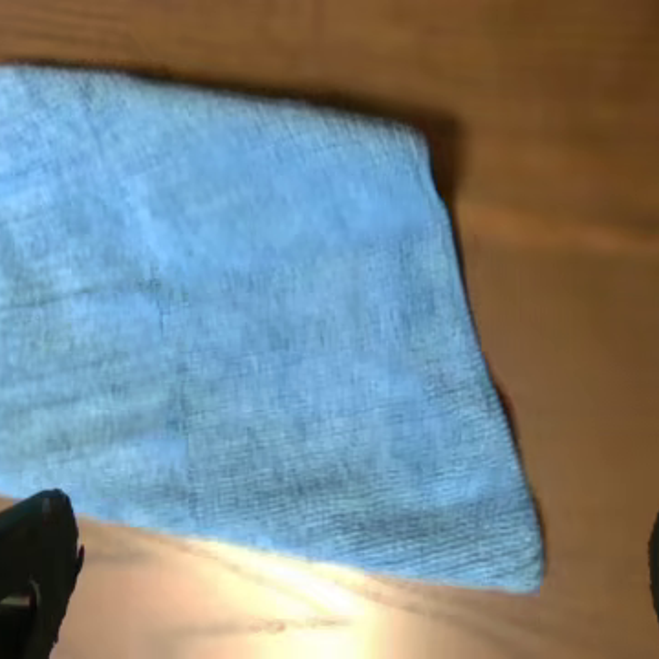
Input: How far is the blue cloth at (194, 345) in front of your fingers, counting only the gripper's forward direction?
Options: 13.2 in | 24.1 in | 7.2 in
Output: 7.2 in
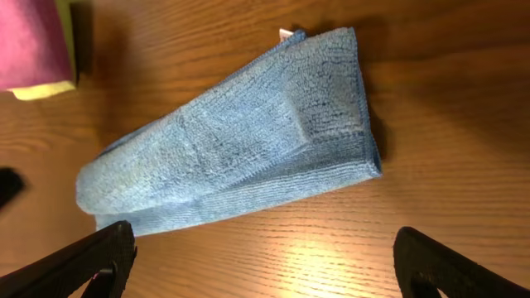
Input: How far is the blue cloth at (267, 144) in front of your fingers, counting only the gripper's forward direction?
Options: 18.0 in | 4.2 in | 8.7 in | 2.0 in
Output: 4.2 in
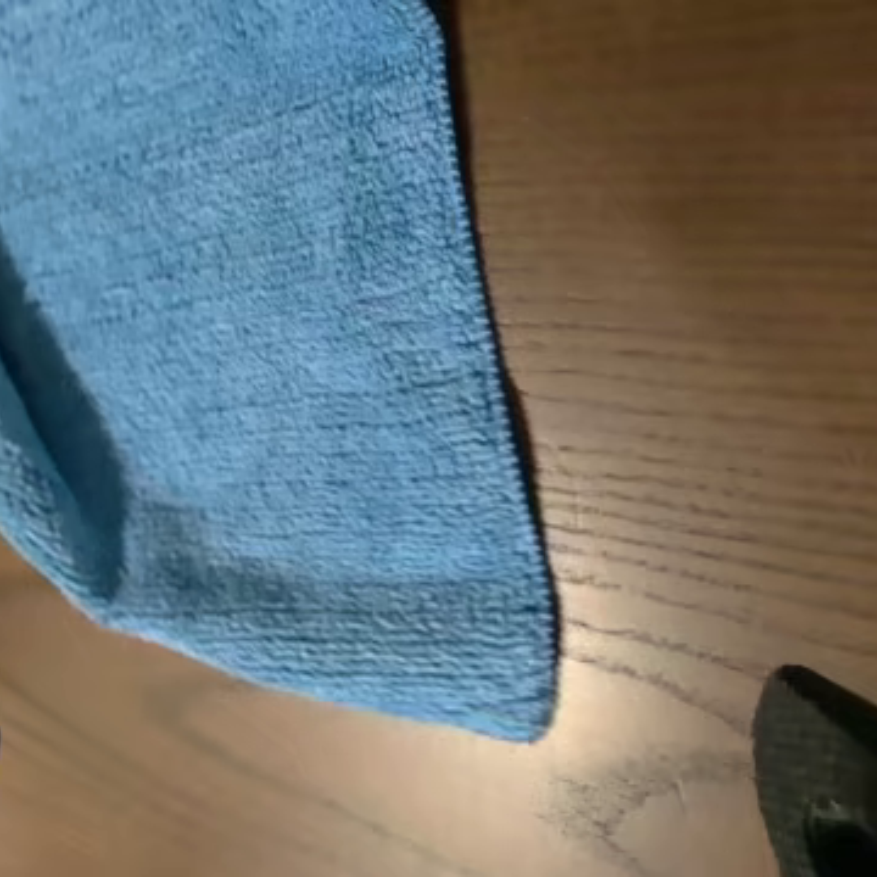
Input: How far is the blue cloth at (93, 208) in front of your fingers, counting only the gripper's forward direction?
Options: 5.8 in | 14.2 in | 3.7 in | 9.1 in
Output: 5.8 in
